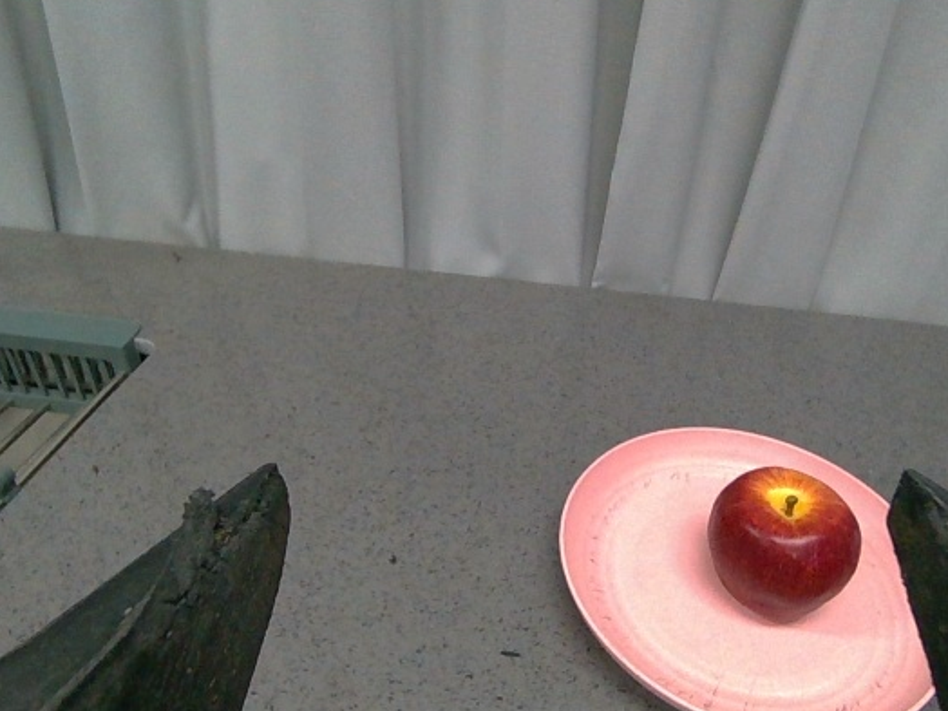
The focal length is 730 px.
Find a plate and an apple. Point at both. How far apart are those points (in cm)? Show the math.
Plate: at (836, 675), depth ~ 39.1 cm
Apple: at (784, 540), depth ~ 38.3 cm
Difference in the image plane ~ 8.3 cm
Depth difference = 39.1 - 38.3 = 0.8 cm
Straight-line distance = sqrt(difference in the image plane**2 + depth difference**2) = sqrt(8.3**2 + 0.8**2) = 8.3 cm
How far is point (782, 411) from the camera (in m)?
0.600
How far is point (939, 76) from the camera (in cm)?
61.4
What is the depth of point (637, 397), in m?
0.604
